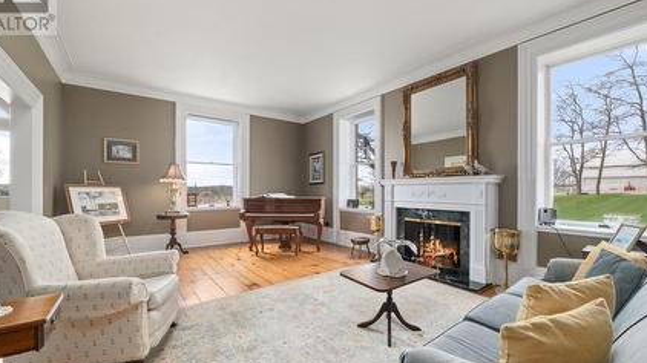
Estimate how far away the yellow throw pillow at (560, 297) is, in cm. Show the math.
Edges: (521, 300), (615, 293)
Real span ≈ 35.9 cm
Span in the image = √((615 - 521)² + (300 - 293)²) = 94 px
Focal length ≈ 300 px
Depth = focal length × real span / span in the image = 300 × 35.9 / 94 = 114.6 cm
